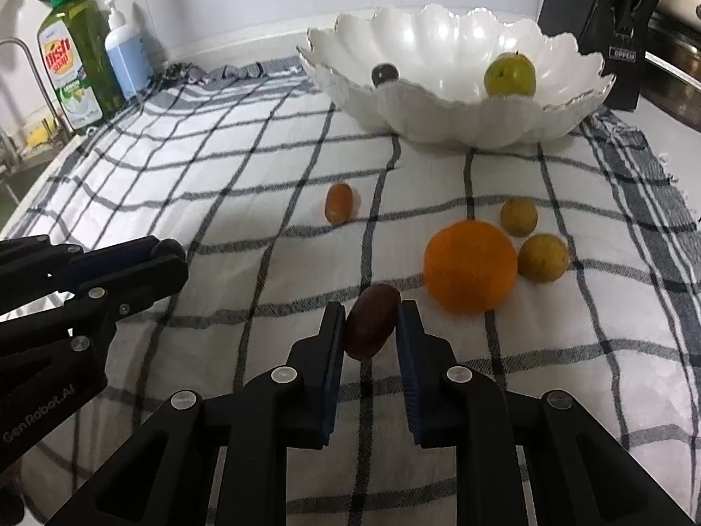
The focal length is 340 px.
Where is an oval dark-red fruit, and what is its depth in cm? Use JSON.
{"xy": [372, 320], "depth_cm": 12.0}
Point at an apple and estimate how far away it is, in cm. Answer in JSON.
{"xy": [510, 75], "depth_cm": 25.2}
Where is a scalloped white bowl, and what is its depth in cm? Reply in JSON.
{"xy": [453, 118], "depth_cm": 19.2}
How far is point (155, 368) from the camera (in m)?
0.140
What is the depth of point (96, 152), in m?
0.319
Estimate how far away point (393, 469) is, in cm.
10.8
